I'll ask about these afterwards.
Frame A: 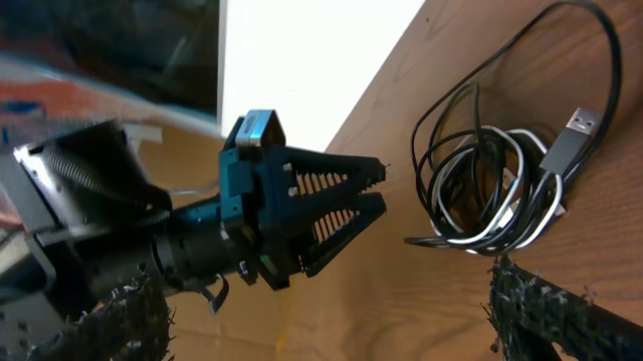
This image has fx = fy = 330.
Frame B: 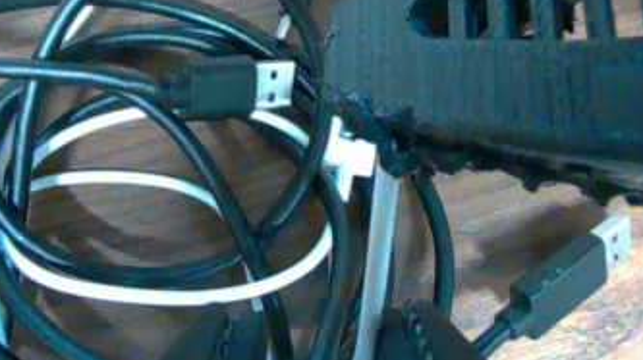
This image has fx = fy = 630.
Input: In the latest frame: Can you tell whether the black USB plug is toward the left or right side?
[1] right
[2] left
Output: [2] left
